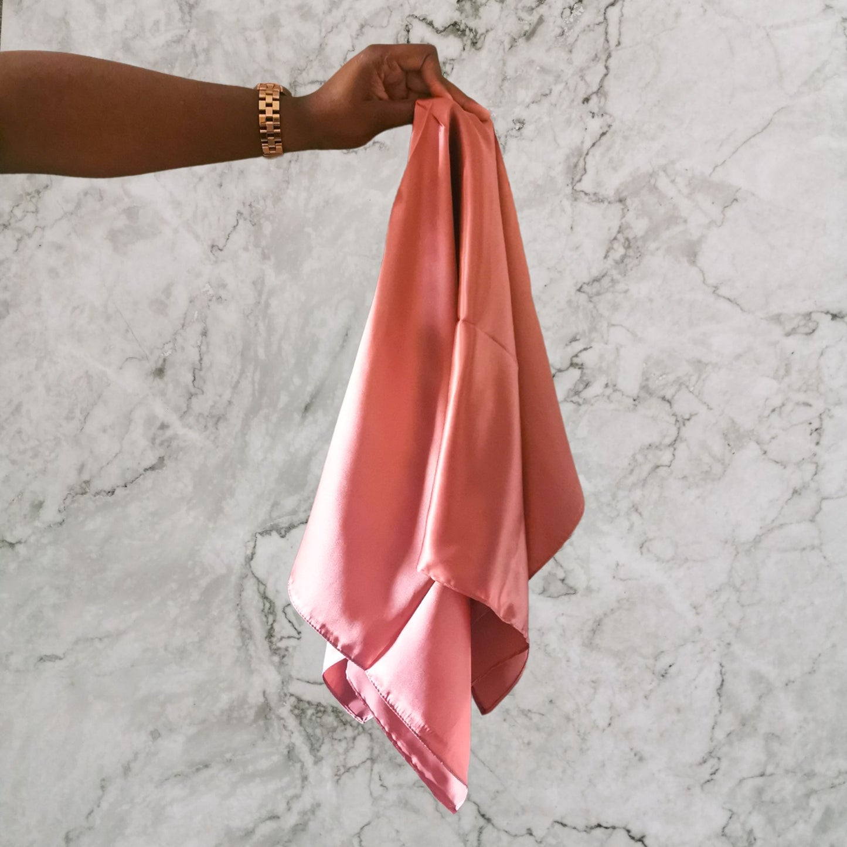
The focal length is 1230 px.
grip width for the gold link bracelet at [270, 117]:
0.7in
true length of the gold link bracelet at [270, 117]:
2.5in
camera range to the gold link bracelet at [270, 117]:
41.3in
